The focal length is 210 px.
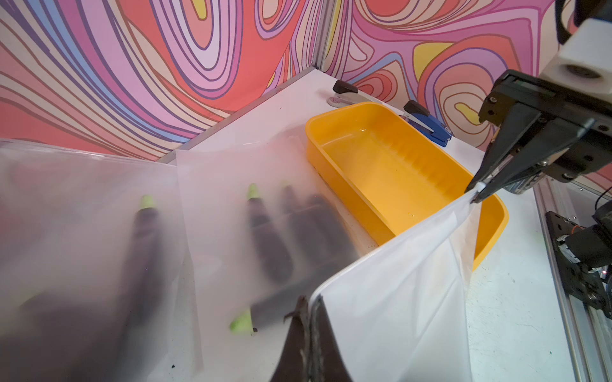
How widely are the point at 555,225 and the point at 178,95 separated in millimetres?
814

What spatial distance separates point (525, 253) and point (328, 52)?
734 mm

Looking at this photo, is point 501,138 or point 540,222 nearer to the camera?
point 501,138

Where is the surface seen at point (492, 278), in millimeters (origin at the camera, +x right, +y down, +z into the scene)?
(322, 148, 371)

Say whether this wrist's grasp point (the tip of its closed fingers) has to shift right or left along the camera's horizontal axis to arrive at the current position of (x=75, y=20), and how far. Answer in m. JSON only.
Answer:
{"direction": "left", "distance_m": 0.265}

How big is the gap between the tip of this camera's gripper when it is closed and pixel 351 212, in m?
0.30

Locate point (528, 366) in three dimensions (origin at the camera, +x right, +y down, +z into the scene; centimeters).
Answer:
(30.9, 23.5, 29.8)

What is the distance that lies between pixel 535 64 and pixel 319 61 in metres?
0.58

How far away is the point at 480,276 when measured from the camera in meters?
0.37

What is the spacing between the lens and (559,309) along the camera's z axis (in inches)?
14.13

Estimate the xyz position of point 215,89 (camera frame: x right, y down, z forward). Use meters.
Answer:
(-0.196, -0.196, 0.456)

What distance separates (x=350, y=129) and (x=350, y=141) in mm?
29

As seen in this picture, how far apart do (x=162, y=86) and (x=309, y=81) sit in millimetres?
423

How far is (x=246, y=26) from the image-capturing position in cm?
44.9

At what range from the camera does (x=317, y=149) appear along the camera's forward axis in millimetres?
390

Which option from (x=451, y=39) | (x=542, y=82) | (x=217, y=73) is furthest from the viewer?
(x=451, y=39)

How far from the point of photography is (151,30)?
1.017 feet

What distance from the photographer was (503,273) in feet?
1.25

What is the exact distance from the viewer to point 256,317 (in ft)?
0.87

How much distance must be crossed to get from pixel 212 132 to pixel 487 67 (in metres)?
0.71

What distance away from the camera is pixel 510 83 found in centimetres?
20.0

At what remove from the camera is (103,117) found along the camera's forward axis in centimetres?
30.7

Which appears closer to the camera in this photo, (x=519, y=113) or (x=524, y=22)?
(x=519, y=113)

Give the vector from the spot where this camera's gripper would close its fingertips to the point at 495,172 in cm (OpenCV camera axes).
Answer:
(19.8, -6.5, 12.8)

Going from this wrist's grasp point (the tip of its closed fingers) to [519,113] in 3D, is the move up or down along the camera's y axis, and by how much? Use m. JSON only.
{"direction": "up", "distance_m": 0.113}

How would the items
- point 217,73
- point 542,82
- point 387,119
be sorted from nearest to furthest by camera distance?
point 542,82 < point 217,73 < point 387,119

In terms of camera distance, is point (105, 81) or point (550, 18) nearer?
point (105, 81)
